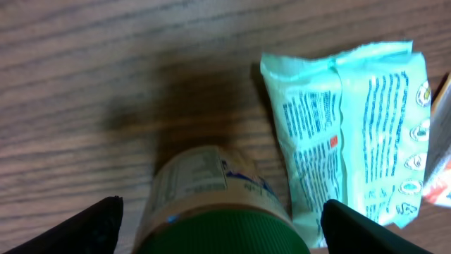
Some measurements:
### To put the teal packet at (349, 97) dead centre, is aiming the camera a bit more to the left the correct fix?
no

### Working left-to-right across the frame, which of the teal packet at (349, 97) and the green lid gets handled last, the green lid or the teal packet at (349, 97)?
the teal packet

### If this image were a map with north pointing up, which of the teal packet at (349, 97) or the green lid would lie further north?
the teal packet

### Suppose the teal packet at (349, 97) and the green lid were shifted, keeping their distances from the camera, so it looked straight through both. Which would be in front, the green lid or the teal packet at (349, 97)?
the green lid

